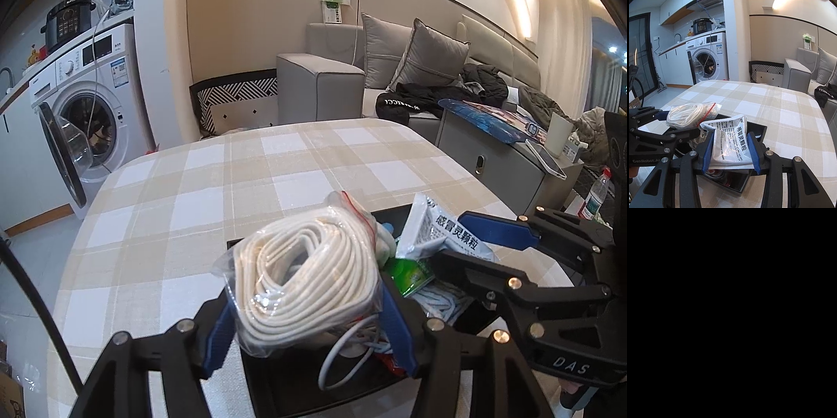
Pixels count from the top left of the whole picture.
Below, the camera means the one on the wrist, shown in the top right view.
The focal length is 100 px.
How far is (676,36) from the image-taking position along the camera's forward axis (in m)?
1.649

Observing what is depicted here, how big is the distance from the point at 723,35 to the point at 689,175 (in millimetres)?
1149

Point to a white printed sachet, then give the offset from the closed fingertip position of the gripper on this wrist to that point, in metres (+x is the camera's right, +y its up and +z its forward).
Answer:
[734,144], offset (0.003, -0.003, -0.015)

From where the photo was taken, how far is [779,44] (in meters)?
1.099

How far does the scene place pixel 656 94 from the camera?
1.738m

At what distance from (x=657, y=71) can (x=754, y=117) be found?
7.937ft

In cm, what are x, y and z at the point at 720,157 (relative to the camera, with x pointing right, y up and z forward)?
(-1.4, -5.8, 9.6)

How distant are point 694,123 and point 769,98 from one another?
326 mm

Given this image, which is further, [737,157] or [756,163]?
[737,157]

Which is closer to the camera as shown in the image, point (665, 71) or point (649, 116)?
point (649, 116)

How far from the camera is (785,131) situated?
237mm

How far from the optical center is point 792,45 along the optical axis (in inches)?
39.66

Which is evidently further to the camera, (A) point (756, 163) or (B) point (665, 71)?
(B) point (665, 71)

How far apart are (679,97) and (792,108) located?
518 mm

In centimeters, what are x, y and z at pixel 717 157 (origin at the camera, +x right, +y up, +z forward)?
(-1.7, -5.9, 9.5)

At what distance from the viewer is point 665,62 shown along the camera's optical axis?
1584mm

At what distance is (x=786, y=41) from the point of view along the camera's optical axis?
101.6cm

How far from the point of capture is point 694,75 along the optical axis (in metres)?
0.896
